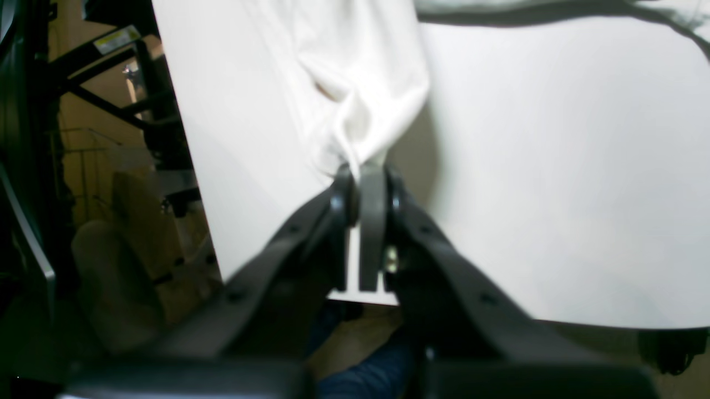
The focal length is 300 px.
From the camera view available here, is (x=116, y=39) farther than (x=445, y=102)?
Yes

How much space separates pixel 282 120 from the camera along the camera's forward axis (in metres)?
0.261

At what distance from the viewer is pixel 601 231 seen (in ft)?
0.531

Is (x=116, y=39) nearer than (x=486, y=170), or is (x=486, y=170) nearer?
(x=486, y=170)

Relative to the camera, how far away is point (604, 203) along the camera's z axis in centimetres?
15.9

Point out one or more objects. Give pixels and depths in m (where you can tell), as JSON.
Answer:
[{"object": "t-shirt", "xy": [343, 72]}, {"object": "table", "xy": [554, 193], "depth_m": 0.170}]

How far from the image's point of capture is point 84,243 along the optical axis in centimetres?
101.2

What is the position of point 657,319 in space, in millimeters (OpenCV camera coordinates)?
(156, 61, 155)

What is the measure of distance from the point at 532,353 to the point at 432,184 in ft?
0.527

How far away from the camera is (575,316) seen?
0.576 ft

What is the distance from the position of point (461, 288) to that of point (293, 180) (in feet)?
0.735

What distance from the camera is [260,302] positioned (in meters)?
0.062

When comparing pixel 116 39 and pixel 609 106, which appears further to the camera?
pixel 116 39

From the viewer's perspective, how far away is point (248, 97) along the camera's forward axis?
0.275 metres

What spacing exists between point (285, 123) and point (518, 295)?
0.220 metres

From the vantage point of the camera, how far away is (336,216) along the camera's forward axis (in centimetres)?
9.5

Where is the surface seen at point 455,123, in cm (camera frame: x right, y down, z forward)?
(5.9, -5.0, 19.0)

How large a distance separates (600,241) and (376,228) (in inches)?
5.65
